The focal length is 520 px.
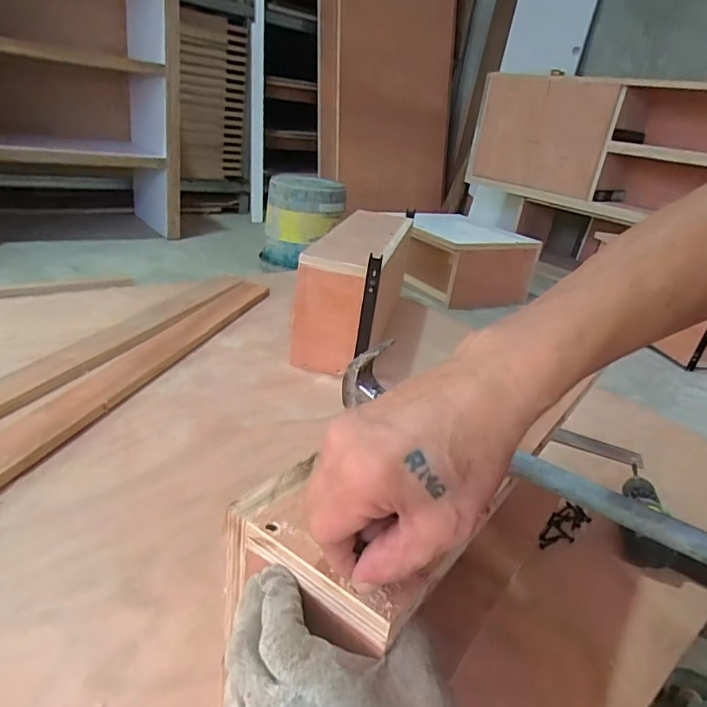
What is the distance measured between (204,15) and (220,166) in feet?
1.954

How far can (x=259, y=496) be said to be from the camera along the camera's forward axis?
32.3cm

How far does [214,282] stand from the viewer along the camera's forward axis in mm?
1270

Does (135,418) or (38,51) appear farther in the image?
(38,51)

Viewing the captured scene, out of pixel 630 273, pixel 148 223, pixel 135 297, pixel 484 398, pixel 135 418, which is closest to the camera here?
pixel 484 398

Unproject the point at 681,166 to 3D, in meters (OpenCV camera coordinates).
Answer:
(1.089, -0.622, 1.717)

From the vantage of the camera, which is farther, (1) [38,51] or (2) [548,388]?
(1) [38,51]

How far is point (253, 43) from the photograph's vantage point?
234.1 cm

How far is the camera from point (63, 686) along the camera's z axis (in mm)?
427

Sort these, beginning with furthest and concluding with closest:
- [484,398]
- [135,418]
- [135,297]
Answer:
1. [135,297]
2. [135,418]
3. [484,398]

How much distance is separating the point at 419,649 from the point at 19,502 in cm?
53.7

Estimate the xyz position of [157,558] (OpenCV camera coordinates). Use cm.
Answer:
(-21.3, 22.3, 56.2)

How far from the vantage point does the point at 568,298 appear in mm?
263

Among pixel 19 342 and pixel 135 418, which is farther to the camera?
pixel 19 342

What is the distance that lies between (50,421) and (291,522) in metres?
0.547

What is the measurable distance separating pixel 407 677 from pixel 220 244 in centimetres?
197.7

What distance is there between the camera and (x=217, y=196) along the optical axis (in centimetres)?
247.8

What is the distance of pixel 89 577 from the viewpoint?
531 mm

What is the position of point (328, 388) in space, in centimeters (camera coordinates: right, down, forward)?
(-4.5, 6.4, 94.0)

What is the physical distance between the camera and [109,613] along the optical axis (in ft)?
1.629

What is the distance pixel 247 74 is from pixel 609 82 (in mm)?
1529

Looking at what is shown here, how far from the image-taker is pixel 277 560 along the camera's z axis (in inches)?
11.61

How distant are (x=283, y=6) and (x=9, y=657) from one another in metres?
2.595
